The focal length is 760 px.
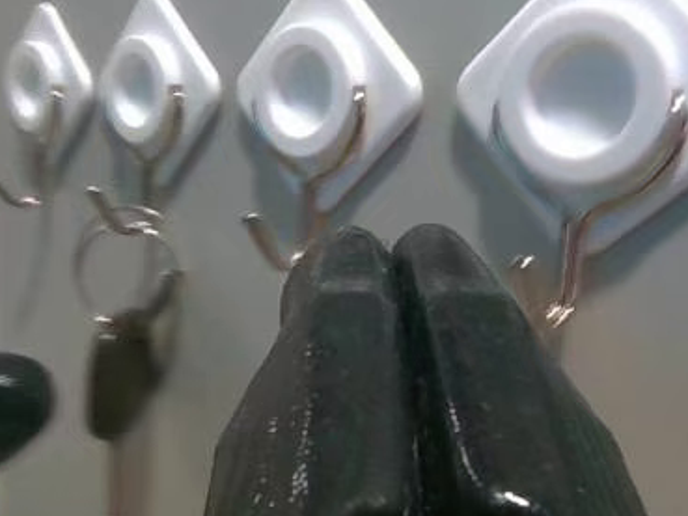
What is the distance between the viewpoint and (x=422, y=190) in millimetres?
149

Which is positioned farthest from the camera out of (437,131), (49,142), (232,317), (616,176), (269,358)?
(49,142)

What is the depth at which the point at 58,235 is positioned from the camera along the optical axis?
247 millimetres

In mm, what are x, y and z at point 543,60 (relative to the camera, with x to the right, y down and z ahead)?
(33, -33, 125)

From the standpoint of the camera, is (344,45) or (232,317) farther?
(232,317)

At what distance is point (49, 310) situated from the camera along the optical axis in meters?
0.256

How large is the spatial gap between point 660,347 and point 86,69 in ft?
0.587

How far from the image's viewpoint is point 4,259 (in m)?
0.278

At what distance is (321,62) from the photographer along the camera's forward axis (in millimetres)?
157

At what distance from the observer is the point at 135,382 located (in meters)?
0.201

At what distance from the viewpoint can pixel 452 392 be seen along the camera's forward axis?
0.216 ft

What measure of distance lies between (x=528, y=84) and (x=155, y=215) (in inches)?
4.64

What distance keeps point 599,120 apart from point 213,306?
11.1cm

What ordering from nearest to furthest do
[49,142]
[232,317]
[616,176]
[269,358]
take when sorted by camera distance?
1. [269,358]
2. [616,176]
3. [232,317]
4. [49,142]

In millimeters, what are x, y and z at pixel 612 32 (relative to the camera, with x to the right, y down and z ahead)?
(42, -35, 116)

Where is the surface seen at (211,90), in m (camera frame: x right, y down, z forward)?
(-0.033, -0.042, 0.185)

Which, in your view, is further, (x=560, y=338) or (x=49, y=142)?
(x=49, y=142)

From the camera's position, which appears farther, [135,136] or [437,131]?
[135,136]

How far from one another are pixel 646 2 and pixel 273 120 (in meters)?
0.083

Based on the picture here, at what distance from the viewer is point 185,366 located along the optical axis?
206mm

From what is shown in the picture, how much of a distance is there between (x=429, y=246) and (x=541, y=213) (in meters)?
0.047

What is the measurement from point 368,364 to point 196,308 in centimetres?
13.8

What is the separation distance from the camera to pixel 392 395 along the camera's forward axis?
2.60 inches
